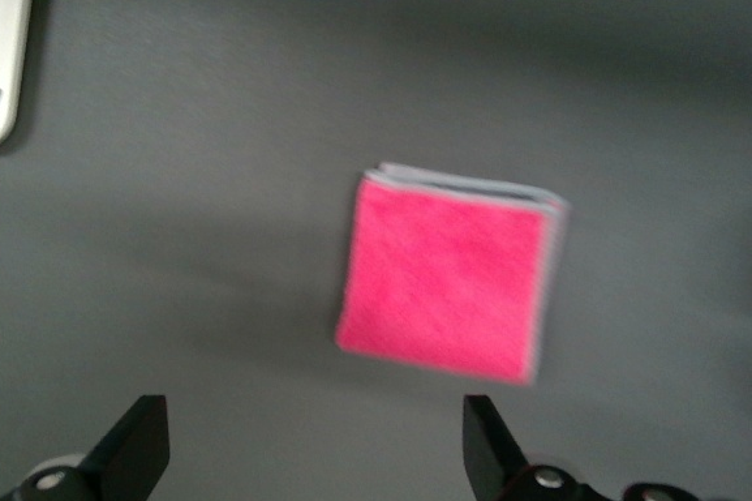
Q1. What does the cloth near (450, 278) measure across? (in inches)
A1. 5.0 in

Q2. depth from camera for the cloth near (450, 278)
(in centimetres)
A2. 31.1 cm

